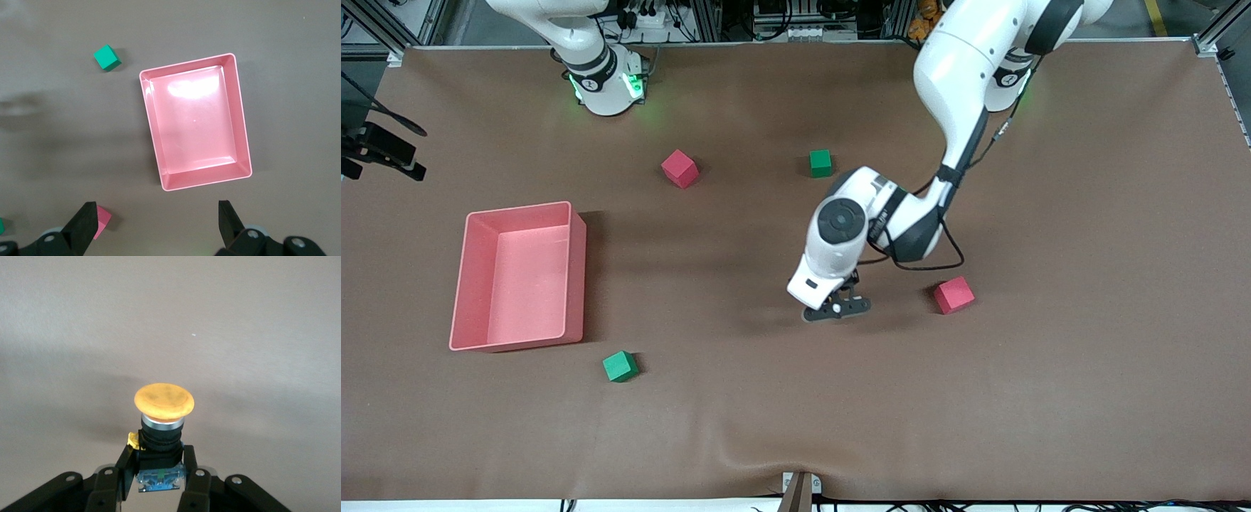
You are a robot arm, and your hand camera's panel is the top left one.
(1) How far forward of the tool tip is the pink tray @ <242, 133>, along the tool axis?
a: 4.4 inches
b: 15.2 inches
c: 28.1 inches
d: 8.2 inches
Solution: b
(2) Calculate the end-effector-frame translation, excluding approach, that aligns the gripper with the pink tray @ <242, 133>.
a: 8.0 inches right and 0.1 inches up
b: 8.0 inches left and 0.1 inches up
Solution: a
